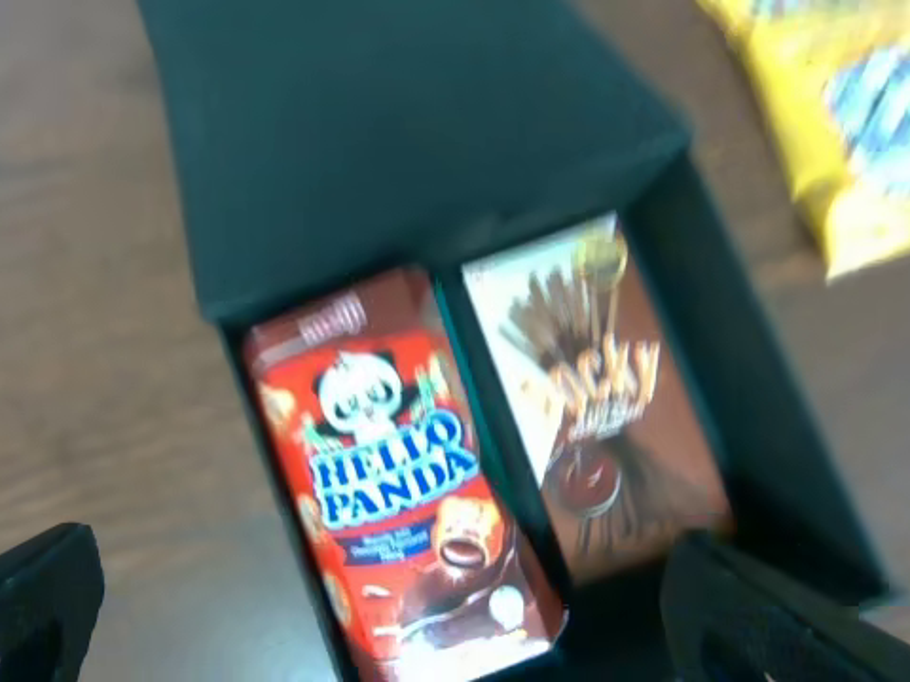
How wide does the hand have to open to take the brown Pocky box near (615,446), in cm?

7.5

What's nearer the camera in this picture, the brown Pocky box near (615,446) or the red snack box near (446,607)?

red snack box

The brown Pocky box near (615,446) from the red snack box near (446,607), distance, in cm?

11.1

